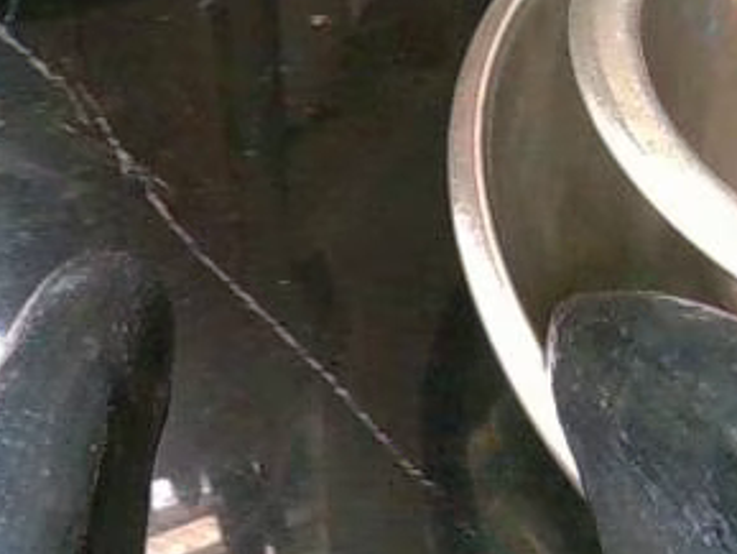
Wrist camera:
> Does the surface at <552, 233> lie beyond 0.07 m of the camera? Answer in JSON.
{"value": true}
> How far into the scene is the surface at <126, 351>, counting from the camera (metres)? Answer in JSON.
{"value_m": 0.076}
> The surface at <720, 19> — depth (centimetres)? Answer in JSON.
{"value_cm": 16.5}
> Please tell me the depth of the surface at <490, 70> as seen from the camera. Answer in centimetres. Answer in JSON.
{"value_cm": 15.0}
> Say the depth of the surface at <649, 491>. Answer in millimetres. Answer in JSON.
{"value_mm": 82}
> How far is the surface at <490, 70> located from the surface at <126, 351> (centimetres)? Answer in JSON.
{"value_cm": 8.9}
